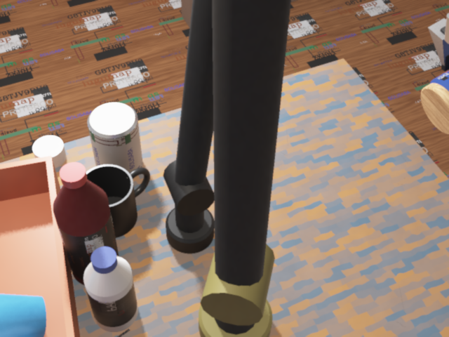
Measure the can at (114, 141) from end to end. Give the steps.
Real size ≈ 9.5 cm
Edge pixels: (110, 102), (117, 165)
Size in pixels = √((117 - 110)² + (165 - 102)²) = 63 px
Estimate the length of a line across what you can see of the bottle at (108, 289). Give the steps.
Real size ≈ 5.7 cm
Edge pixels: (87, 293), (133, 285)
Size in pixels = √((133 - 87)² + (293 - 285)²) = 47 px
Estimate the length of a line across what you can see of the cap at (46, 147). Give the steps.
Real size ≈ 5.3 cm
Edge pixels: (35, 141), (65, 157)
Size in pixels = √((65 - 35)² + (157 - 141)²) = 34 px
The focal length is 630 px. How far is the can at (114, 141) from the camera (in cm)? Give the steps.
Distance from the camera = focal length · real size / size in pixels = 630 · 9.5 / 63 = 95.0 cm
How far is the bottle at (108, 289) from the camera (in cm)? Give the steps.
Distance from the camera = focal length · real size / size in pixels = 630 · 5.7 / 47 = 76.4 cm
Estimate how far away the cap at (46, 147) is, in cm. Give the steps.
Distance from the camera = focal length · real size / size in pixels = 630 · 5.3 / 34 = 98.2 cm
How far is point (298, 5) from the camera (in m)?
2.35
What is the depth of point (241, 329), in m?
0.79
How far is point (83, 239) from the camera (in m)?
0.79
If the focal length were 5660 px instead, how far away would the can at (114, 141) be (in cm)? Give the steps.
Distance from the camera = focal length · real size / size in pixels = 5660 · 9.5 / 63 = 853.5 cm
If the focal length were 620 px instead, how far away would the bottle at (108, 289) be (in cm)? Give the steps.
Distance from the camera = focal length · real size / size in pixels = 620 · 5.7 / 47 = 75.2 cm
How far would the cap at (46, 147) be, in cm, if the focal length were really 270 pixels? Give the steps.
Distance from the camera = focal length · real size / size in pixels = 270 · 5.3 / 34 = 42.1 cm
